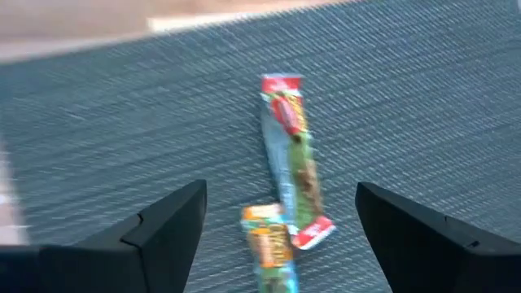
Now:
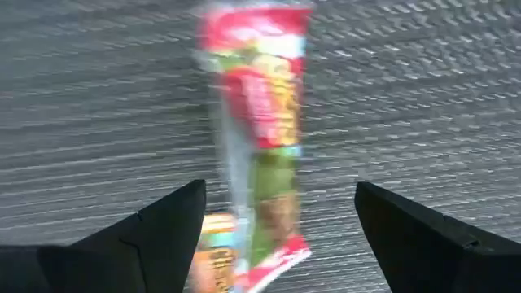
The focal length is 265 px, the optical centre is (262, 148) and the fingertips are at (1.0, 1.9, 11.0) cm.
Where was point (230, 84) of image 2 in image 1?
[273, 106]
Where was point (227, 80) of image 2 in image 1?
[272, 104]
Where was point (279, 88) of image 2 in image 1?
[295, 106]
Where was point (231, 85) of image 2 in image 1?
[273, 106]
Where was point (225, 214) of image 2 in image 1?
[274, 203]
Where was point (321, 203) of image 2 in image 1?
[340, 186]
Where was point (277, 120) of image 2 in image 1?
[297, 119]
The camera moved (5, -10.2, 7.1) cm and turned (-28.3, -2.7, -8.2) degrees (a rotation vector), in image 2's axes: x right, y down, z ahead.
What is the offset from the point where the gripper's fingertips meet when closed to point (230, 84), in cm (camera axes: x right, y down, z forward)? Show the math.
Match in image 1: (273, 106)
Lens distortion: small
Without the rotation = (273, 106) rotated by (28.3, 2.7, 8.2) degrees = (308, -50)
Disparity in y = -50 - 84 = -134 px
Pixels from centre = -50 - 148 = -198 px
Depth = (focal length · move down - pixels from centre · move ahead) / disparity = (265 · (-10.2) - (-198) · 7.1) / (-134) = (-2703 - (-1405.8)) / (-134) = -1297.2 / (-134) = 9.7 cm
Right of the camera = (x - centre x) · depth / focal length = (230 - 262) · 9.7 / 265 = -1.2 cm
Down from the camera = (y - centre y) · depth / focal length = (84 - 148) · 9.7 / 265 = -2.3 cm
Offset = (right, down, depth) - fingertips = (-1.2, -2.3, 9.7) - (1.0, 1.9, 11.0) = (-2.2, -4.2, -1.3) cm
If I closed now, would that point be between the fingertips? no
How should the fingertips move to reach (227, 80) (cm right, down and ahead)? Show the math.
Match in image 1: (272, 104)
Lens distortion: small
Without the rotation = (272, 104) rotated by (28.3, 2.7, 8.2) degrees = (308, -53)
Disparity in y = -53 - 80 = -133 px
Pixels from centre = -53 - 148 = -201 px
Depth = (focal length · move down - pixels from centre · move ahead) / disparity = (265 · (-10.2) - (-201) · 7.1) / (-133) = (-2703 - (-1427.1)) / (-133) = -1275.9 / (-133) = 9.6 cm
Right of the camera = (x - centre x) · depth / focal length = (227 - 262) · 9.6 / 265 = -1.3 cm
Down from the camera = (y - centre y) · depth / focal length = (80 - 148) · 9.6 / 265 = -2.5 cm
Offset = (right, down, depth) - fingertips = (-1.3, -2.5, 9.6) - (1.0, 1.9, 11.0) = (-2.3, -4.4, -1.4) cm
If I closed now, would that point be between the fingertips? no
